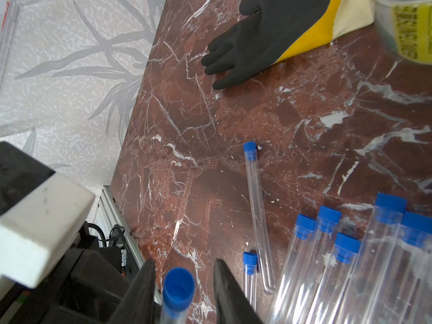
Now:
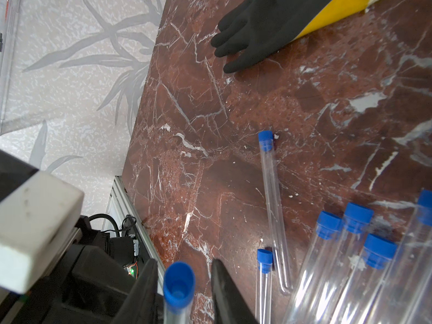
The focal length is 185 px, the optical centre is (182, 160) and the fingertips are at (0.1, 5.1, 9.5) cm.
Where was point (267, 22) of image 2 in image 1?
[251, 47]
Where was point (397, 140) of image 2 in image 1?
[358, 151]
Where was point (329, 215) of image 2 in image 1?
[305, 217]
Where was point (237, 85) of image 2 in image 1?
[225, 101]
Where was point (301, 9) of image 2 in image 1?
[279, 38]
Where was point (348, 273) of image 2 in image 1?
[322, 270]
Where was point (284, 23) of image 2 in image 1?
[266, 49]
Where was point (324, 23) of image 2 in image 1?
[298, 51]
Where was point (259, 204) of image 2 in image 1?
[245, 209]
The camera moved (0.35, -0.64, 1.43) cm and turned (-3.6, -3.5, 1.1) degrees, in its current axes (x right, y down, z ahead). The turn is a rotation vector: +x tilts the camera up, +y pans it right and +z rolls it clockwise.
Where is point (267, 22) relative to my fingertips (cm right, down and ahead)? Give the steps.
In image 1: (251, 47)
Lens distortion: small
Corrected for the turn = (251, 47) rotated by (3.6, 3.5, -1.1) degrees = (265, 26)
Shift in y = 26 − 22 = 4 px, too small to triangulate
Estimated depth ≈ 22.1 cm
Right of the camera ≈ 10.1 cm
Down from the camera ≈ -15.5 cm
Offset = (right, down, depth) − fingertips = (10.1, -15.5, 22.1) − (0.1, 5.1, 9.5) = (10.0, -20.6, 12.6) cm
Between the fingers? no
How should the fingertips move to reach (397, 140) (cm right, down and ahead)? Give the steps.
In image 1: (358, 151)
Lens distortion: small
Corrected for the turn = (358, 151) rotated by (3.6, 3.5, -1.1) degrees = (382, 135)
Shift in x = 382 − 397 = -15 px
Pixels from centre = 382 − 182 = 200 px
Depth = (focal length × move right − pixels from centre × move ahead) ÷ shift = (185 × 0.35 − 200 × 1.43) ÷ (-15) = (64.75 − 286) ÷ (-15) = -221.25 ÷ (-15) = 14.8 cm
Right of the camera = (x − centre x) × depth ÷ focal length = (397 − 182) × 14.8 ÷ 185 = 17.2 cm
Down from the camera = (y − centre y) × depth ÷ focal length = (140 − 160) × 14.8 ÷ 185 = -1.6 cm
Offset = (right, down, depth) − fingertips = (17.2, -1.6, 14.8) − (0.1, 5.1, 9.5) = (17.1, -6.7, 5.3) cm
Between the fingers? no
